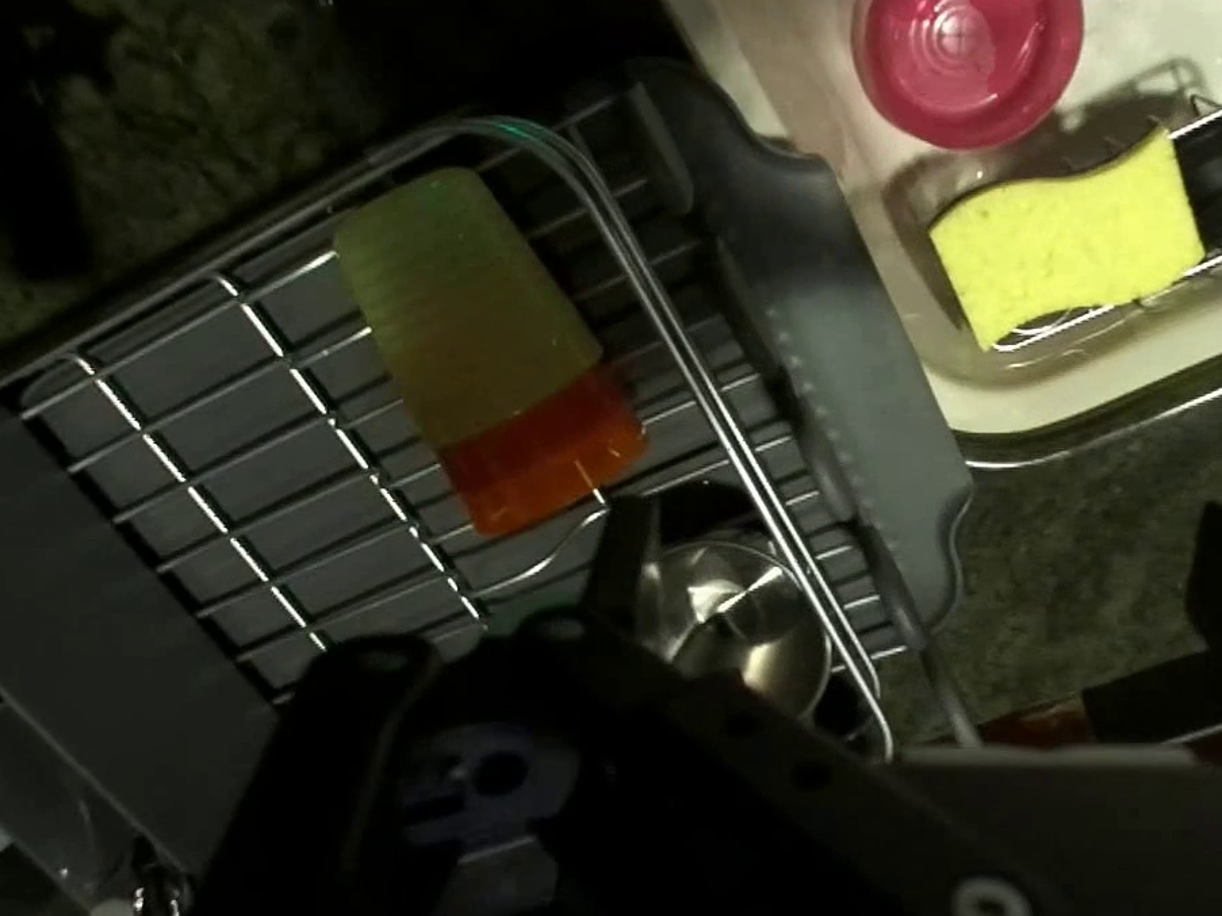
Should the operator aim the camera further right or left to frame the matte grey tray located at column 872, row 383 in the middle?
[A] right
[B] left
[A] right
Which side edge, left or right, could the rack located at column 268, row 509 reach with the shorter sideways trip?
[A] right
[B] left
[B] left
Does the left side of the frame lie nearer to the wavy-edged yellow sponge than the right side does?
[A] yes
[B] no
[B] no
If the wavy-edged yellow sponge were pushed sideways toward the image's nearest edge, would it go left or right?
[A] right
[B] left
[A] right
